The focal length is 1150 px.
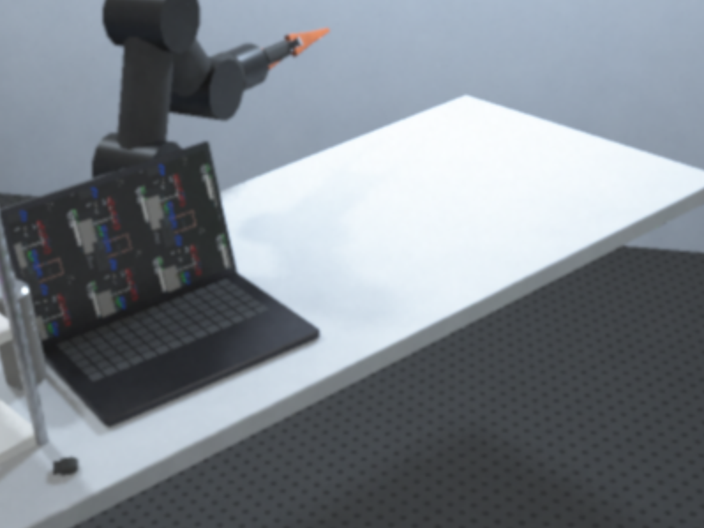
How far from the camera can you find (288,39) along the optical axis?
6.122ft

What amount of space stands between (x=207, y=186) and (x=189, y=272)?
122mm

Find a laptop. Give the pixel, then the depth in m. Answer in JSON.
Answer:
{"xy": [143, 286], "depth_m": 1.550}

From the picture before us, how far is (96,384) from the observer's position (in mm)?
1397

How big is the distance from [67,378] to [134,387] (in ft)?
0.30

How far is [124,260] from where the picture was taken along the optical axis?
1527 millimetres

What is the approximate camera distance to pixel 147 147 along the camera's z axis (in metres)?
1.56

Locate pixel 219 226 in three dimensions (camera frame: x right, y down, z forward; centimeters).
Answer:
(-18.5, -5.2, 160.4)

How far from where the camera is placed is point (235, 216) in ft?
5.96

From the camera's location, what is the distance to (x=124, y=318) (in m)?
1.53

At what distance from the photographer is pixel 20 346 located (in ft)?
4.08

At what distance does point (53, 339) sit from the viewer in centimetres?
148.6

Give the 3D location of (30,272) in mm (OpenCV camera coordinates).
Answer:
(-414, 10, 1452)

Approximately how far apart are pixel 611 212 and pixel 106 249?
0.75m
